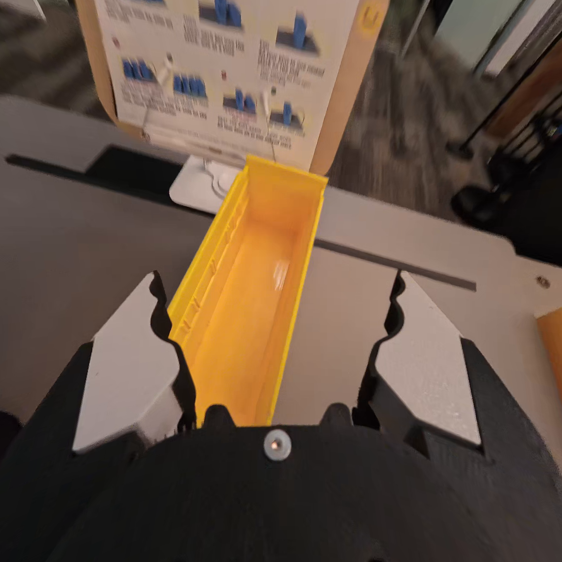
between the single yellow bin located at (258,289) and the grey worktable located at (395,237) which is further from camera Answer: the grey worktable
between the surface at (436,150) and the surface at (233,14) which is further from camera Answer: the surface at (436,150)
between the surface at (236,358) and the surface at (396,314) which is further from camera Answer: the surface at (236,358)
between the surface at (247,348) and the surface at (28,118) which is further from camera Answer: the surface at (28,118)
